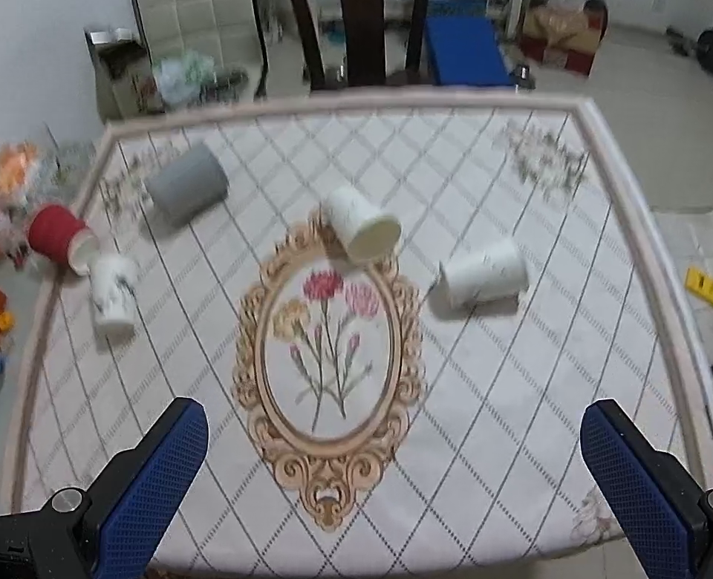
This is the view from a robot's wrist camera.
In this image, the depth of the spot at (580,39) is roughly 67.8 inches.
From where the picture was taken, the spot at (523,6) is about 72.4 inches away.
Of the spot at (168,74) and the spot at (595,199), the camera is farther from the spot at (168,74).
